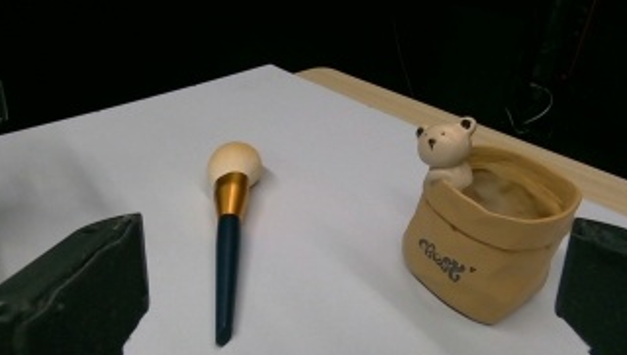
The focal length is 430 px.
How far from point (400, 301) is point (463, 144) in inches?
3.99

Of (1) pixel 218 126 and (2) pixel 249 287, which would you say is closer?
(2) pixel 249 287

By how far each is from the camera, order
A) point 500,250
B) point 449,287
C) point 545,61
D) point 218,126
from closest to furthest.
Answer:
point 500,250 → point 449,287 → point 218,126 → point 545,61

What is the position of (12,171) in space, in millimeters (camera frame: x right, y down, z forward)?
(-283, -6, 396)

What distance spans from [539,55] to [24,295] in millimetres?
1748

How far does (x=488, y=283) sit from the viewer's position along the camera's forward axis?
22.4cm

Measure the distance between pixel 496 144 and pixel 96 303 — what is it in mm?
466

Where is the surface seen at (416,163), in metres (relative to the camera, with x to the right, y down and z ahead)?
(0.094, -0.012, 0.393)

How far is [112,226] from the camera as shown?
0.07 meters

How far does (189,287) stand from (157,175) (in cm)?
15.0

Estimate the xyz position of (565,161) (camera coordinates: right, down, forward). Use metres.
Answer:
(0.256, -0.016, 0.434)

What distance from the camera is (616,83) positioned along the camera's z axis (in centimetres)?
138.0

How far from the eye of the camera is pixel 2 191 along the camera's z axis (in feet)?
1.21

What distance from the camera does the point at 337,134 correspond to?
0.45 metres

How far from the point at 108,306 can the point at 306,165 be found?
33.2 cm

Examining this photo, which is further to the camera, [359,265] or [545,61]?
[545,61]

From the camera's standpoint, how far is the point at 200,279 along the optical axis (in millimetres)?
275

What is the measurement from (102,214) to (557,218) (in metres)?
0.32

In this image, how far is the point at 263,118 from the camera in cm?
48.1

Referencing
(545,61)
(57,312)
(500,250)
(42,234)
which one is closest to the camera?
(57,312)

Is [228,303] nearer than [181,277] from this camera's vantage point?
Yes

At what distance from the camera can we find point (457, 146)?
0.728 feet

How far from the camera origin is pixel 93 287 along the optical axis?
2.44 inches
